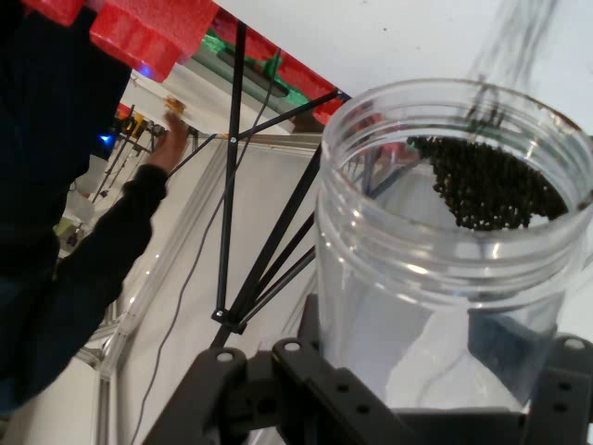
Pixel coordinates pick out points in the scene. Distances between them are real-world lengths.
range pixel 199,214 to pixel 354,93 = 2.42 m
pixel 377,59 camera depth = 0.62 m
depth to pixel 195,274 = 2.67 m
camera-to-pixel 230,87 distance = 1.31 m
